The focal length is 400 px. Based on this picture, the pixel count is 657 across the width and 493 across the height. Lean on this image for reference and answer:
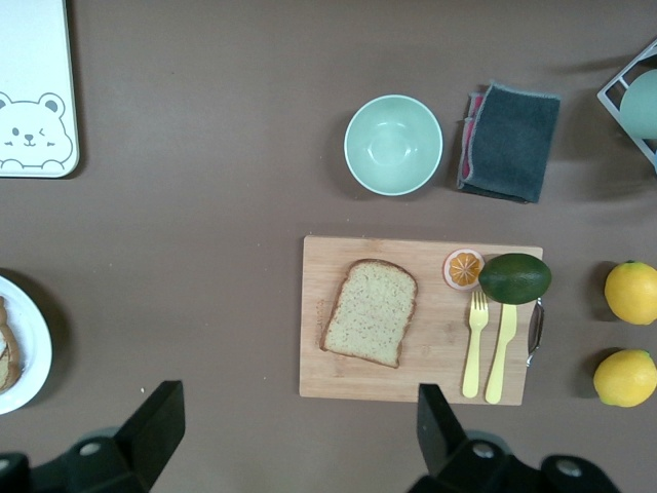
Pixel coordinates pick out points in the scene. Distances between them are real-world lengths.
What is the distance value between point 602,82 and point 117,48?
644mm

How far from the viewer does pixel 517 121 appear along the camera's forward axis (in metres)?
0.514

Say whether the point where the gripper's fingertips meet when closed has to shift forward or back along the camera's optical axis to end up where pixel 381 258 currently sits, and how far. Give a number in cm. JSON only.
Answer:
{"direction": "forward", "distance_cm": 38.7}

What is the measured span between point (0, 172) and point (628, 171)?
86.6 cm

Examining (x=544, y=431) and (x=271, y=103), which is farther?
(x=544, y=431)

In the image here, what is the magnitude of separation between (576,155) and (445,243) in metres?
0.215

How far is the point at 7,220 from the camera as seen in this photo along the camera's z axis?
1.845 feet

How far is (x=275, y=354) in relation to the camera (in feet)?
1.935

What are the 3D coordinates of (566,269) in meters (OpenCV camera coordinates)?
(0.335, 0.030, 0.563)

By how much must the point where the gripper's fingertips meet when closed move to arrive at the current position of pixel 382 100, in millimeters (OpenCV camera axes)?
(73, -240, 320)

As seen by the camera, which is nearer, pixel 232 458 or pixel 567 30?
pixel 567 30

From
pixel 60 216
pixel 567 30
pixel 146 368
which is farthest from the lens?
pixel 146 368

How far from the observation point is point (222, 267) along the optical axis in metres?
0.570

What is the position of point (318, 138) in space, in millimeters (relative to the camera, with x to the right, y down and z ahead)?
(-17, -149, 538)

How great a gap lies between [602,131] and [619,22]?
0.448 feet

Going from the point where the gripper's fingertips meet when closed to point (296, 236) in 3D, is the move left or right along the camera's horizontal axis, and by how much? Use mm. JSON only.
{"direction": "left", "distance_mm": 38}

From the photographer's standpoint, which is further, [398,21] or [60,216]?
[60,216]

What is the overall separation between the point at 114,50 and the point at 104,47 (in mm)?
14

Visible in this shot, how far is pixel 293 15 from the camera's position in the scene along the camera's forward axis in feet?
1.685

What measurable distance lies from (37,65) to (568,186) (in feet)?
2.412

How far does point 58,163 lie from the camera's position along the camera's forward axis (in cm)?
54.3

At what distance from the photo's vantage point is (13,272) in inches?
22.63

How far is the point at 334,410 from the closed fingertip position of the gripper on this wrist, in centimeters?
47.8

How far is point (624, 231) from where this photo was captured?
55.2 centimetres

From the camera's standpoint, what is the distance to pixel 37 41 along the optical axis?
520mm

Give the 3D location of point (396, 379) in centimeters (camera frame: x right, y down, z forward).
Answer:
(9.6, 19.2, 58.1)

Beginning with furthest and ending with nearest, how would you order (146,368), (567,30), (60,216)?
(146,368) > (60,216) > (567,30)
